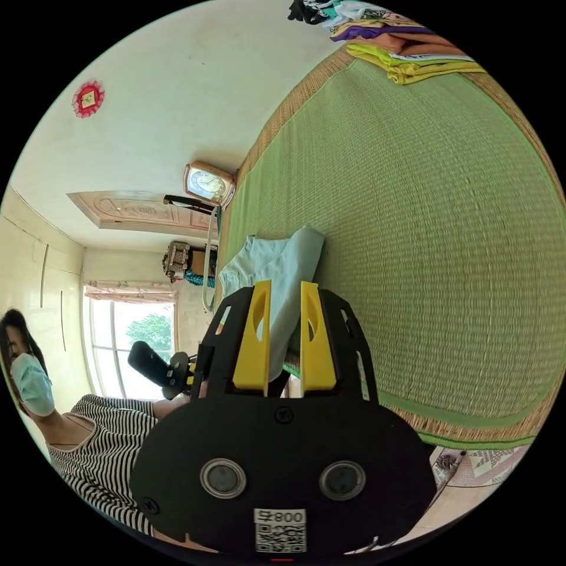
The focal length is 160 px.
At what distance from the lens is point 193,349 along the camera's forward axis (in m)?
2.837

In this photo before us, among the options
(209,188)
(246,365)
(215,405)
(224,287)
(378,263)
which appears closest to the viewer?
(215,405)

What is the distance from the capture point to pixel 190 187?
37.62 inches

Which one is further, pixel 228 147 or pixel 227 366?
pixel 228 147

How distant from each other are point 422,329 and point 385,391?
0.085 m

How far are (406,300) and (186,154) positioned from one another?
1.221 m

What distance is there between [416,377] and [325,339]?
5.72 inches

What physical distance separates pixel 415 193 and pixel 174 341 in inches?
140.54

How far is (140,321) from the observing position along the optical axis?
2420 mm

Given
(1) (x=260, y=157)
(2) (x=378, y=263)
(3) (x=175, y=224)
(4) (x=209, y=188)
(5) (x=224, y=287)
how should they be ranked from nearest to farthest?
(2) (x=378, y=263) < (1) (x=260, y=157) < (5) (x=224, y=287) < (4) (x=209, y=188) < (3) (x=175, y=224)

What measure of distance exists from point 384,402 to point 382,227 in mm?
216

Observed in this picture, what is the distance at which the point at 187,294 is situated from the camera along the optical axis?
281.2 centimetres

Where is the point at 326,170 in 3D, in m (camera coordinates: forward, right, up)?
(0.270, 0.083, 0.230)

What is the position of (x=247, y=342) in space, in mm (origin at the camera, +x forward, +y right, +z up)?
(74, -17, -26)

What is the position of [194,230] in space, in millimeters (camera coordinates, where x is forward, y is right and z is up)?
(2035, -1258, 807)

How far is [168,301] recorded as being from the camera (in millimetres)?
2573

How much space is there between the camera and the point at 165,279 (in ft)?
8.580

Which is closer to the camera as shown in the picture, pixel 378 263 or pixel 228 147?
pixel 378 263

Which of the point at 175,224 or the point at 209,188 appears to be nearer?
the point at 209,188

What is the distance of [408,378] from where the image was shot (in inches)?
5.18

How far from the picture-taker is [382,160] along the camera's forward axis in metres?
0.170

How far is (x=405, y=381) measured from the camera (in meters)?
0.134

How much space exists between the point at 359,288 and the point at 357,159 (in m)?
0.212
